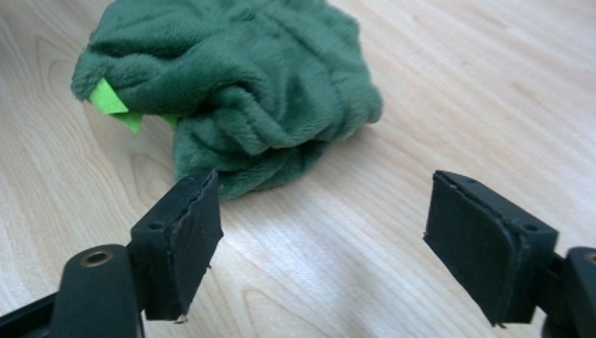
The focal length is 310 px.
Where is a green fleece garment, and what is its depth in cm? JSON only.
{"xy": [246, 66], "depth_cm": 12.0}
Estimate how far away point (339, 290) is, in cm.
14.1
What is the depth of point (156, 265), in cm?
6.5
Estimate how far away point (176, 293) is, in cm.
6.8
